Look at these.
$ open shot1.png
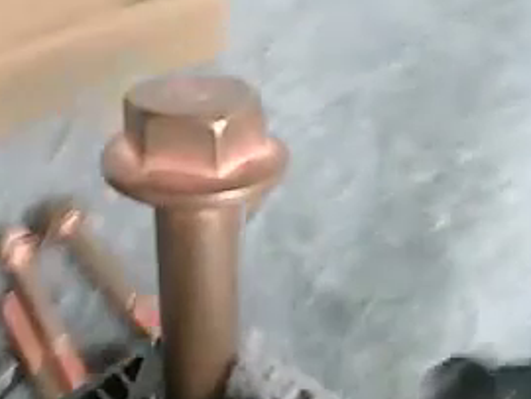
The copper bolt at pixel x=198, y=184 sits 104 millimeters from the camera.
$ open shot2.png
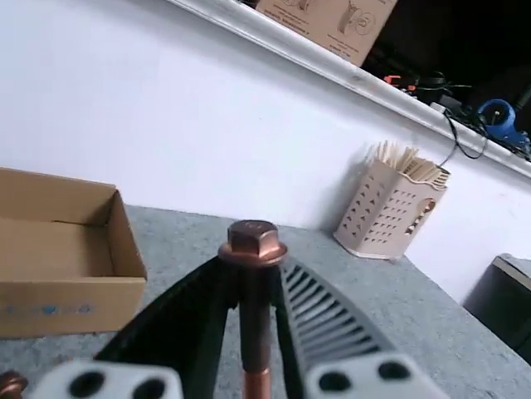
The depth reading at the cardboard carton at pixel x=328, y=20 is 524 millimeters.
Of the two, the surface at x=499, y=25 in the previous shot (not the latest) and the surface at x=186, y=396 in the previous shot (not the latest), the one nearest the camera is the surface at x=186, y=396 in the previous shot (not the latest).
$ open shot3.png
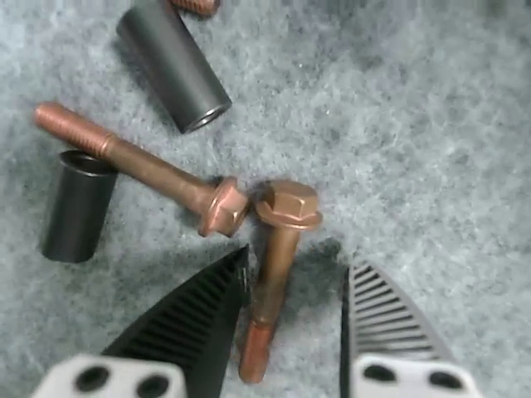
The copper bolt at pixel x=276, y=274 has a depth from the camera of 122 millimeters.
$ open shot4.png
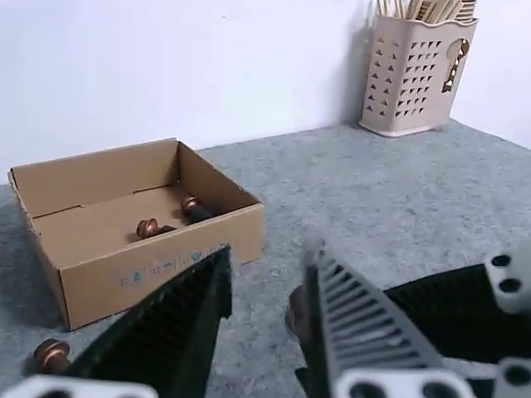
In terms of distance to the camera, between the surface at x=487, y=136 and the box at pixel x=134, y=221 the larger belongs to the surface at x=487, y=136.
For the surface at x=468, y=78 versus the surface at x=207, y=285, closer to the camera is the surface at x=207, y=285.
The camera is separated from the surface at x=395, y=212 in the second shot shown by 668 millimeters.
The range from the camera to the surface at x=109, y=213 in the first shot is 332 millimeters.
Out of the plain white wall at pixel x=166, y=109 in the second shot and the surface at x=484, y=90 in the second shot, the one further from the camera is the surface at x=484, y=90 in the second shot.
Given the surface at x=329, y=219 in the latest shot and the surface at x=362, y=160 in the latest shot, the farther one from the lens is the surface at x=362, y=160 in the latest shot.
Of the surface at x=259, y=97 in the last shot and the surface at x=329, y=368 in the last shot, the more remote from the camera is the surface at x=259, y=97 in the last shot.
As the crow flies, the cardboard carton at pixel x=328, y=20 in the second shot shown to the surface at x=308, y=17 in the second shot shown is 31 millimeters.
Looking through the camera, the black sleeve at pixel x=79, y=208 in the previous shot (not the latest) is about 118 millimeters away.
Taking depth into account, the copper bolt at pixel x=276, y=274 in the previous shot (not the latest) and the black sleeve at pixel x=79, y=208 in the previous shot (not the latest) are 66 millimeters apart.
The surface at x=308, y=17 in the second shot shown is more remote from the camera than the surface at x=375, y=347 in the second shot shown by 433 millimeters.
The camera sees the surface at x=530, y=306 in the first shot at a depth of 325 millimeters.
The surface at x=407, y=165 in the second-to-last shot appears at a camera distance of 115 millimeters.
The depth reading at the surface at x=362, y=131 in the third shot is 115 millimeters.
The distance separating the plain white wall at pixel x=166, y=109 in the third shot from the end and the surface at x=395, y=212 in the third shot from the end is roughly 434 millimeters.
